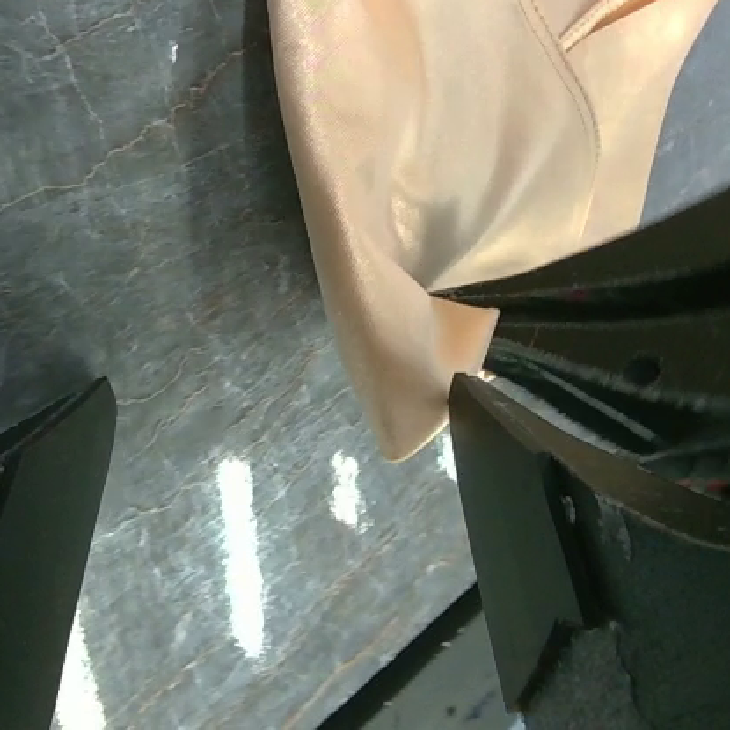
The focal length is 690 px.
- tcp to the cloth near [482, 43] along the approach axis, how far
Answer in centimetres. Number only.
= 11.9
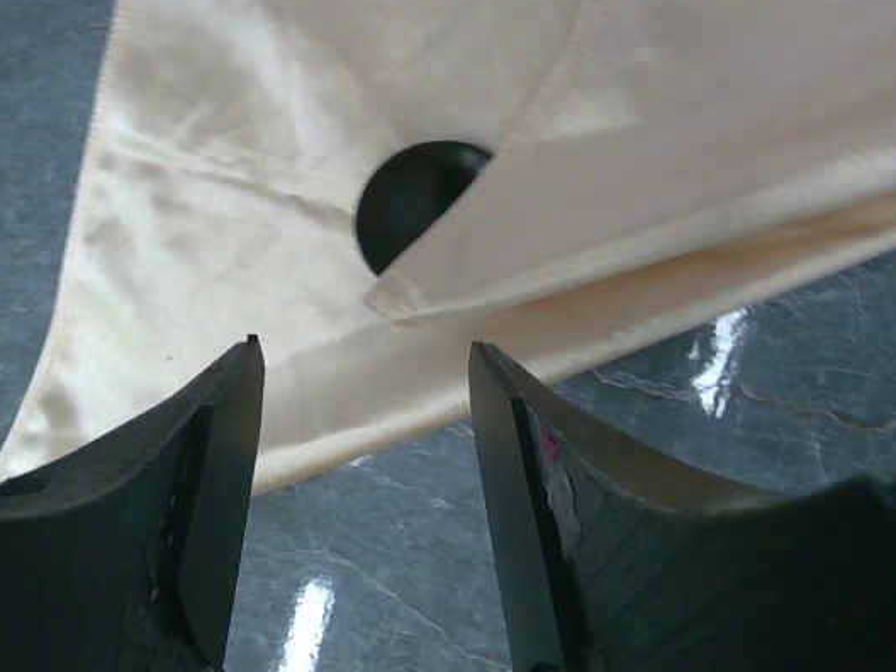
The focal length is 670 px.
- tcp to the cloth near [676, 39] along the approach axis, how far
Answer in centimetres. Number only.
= 9.0
